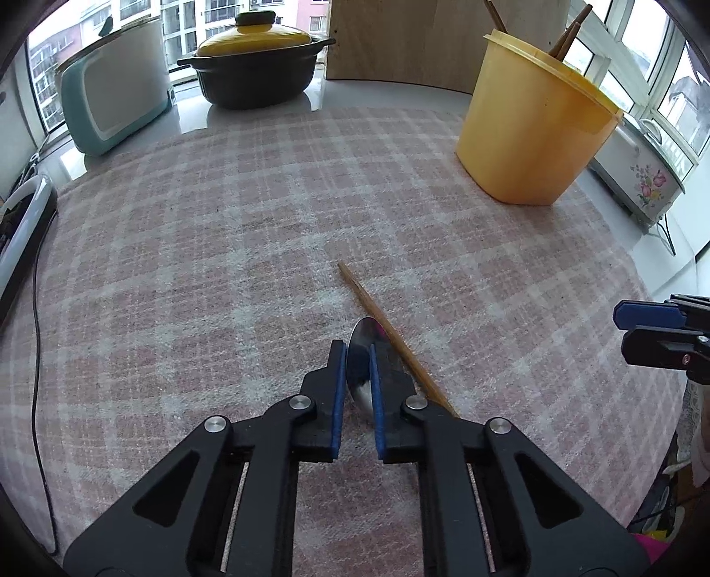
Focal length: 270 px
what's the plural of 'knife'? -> knives
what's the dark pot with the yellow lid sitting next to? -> it's next to a white and teal appliance, by the window.
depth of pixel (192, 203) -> 17.0 centimeters
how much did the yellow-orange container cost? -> there's no way to tell its price from the photo.
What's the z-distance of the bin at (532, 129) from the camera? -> 15.0 centimeters
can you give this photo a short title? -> robot gripper at a checked tablecloth
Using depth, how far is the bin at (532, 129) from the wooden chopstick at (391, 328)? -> 17.9 centimeters
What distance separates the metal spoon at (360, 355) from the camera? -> 11.8 centimeters
